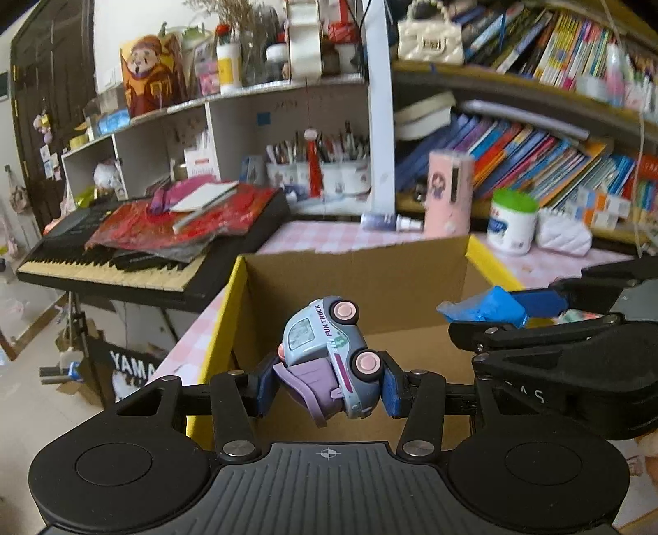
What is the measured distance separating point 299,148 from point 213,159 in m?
0.238

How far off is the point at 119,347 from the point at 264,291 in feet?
2.908

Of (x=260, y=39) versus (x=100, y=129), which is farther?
(x=100, y=129)

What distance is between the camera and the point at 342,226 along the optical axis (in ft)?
2.016

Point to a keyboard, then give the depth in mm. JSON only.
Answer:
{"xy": [123, 264], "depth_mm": 479}

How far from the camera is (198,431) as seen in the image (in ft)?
0.435

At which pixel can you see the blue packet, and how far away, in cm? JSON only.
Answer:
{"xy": [485, 308], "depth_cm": 16.9}

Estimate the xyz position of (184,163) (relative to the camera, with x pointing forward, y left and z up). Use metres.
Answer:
(0.856, 0.472, 0.389)

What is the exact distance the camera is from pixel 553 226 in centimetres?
46.0

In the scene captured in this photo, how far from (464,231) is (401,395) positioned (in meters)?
0.479

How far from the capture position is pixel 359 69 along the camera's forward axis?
456 mm

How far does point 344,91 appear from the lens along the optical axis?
2.392 feet

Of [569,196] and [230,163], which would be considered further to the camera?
[230,163]

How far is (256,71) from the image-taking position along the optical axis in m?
0.598

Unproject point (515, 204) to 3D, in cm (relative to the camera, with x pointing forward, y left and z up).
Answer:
(44.2, -31.5, 13.6)

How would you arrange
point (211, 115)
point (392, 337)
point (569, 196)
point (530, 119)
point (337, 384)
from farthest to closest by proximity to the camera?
point (211, 115)
point (569, 196)
point (530, 119)
point (392, 337)
point (337, 384)

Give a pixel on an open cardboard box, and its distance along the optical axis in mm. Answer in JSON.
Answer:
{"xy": [358, 264], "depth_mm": 297}

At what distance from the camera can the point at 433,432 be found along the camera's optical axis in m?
0.066

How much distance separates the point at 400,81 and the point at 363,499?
0.702 m

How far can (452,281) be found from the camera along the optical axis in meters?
0.318
